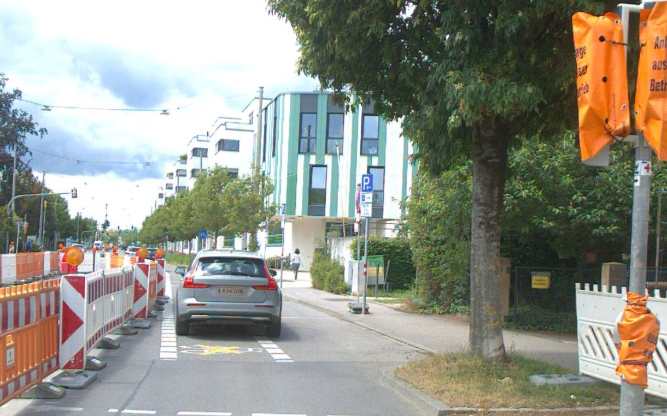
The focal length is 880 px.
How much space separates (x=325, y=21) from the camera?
919cm

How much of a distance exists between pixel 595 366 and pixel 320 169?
51.6m

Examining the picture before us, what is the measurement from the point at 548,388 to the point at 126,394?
448cm

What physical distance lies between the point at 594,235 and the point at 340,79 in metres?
9.68

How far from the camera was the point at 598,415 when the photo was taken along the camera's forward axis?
8.30 meters

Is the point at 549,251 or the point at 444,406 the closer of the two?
the point at 444,406

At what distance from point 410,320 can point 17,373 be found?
12.8 meters

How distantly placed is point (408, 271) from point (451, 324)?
12.8 m

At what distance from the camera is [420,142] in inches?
394

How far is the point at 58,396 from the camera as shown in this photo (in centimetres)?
868

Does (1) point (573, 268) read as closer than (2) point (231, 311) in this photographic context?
No

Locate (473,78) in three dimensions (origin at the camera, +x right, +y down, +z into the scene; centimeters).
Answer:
(131, -116, 843)

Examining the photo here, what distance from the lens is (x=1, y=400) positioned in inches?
286

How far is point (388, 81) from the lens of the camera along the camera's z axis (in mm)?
12290

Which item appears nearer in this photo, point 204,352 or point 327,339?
point 204,352

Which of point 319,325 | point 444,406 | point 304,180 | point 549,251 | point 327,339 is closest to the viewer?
point 444,406

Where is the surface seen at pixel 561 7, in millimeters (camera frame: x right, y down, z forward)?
(1896, -1591, 7517)

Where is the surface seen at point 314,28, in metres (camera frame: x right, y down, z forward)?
(-0.22, -1.91, 9.98)

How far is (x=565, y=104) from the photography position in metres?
13.2

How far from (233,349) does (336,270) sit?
751 inches

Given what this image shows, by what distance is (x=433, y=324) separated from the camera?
19.2 m

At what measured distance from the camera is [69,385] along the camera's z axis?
9.34 m

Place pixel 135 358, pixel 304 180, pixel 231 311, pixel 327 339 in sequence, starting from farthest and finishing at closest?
pixel 304 180 > pixel 327 339 > pixel 231 311 > pixel 135 358
